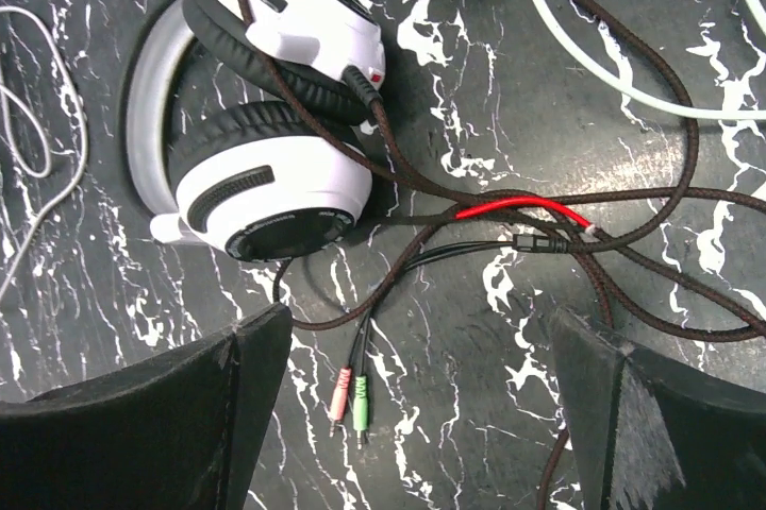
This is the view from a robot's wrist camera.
which way does the black ear cushion @ (x=330, y=100) move in the image to get to the headset @ (x=254, y=191), up or down?
1. down 2. up

1

In the picture, do the jaws of the gripper sit to the left or to the right of the black ear cushion @ (x=330, y=100)?
1. left 2. right

2

The headset @ (x=254, y=191) to the right of fingertips?
1. No 2. Yes

1

